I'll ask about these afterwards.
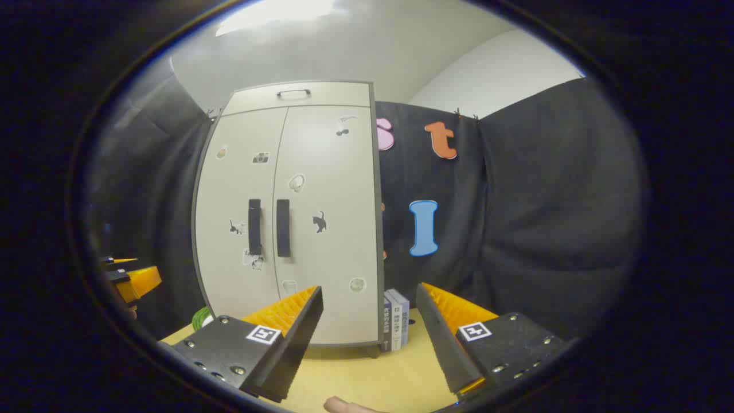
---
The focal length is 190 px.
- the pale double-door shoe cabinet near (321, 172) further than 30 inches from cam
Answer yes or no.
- No
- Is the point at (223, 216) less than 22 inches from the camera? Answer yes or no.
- Yes
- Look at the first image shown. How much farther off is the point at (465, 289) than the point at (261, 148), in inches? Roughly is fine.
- 20 inches
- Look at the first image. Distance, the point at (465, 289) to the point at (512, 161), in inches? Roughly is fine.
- 35 inches
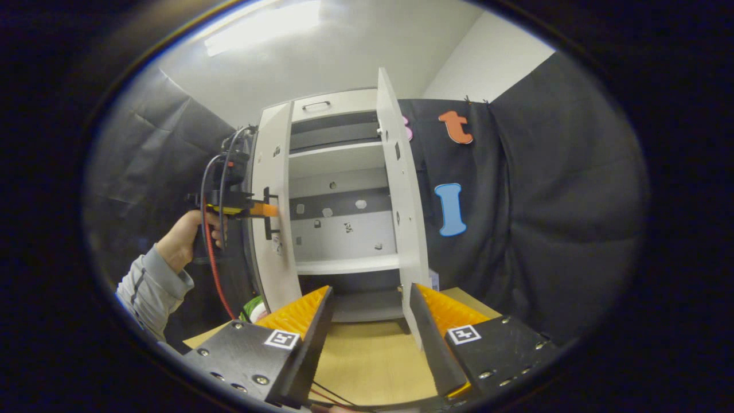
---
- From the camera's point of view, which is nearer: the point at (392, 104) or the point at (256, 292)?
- The point at (392, 104)
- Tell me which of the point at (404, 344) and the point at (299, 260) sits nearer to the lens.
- The point at (404, 344)
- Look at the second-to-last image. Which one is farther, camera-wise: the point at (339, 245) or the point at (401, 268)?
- The point at (401, 268)
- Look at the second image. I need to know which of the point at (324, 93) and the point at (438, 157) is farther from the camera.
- The point at (438, 157)
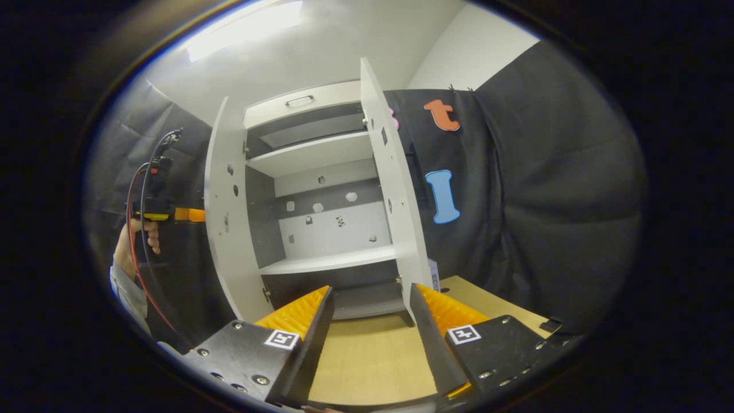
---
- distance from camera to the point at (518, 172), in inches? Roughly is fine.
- 17 inches
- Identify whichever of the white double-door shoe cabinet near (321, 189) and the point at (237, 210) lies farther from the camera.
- The white double-door shoe cabinet near (321, 189)
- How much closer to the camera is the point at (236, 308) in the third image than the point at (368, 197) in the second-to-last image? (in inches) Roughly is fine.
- 12 inches
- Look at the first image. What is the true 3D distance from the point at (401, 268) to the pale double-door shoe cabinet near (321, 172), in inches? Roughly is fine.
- 28 inches
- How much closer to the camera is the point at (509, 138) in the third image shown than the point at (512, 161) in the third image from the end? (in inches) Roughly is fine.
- 11 inches
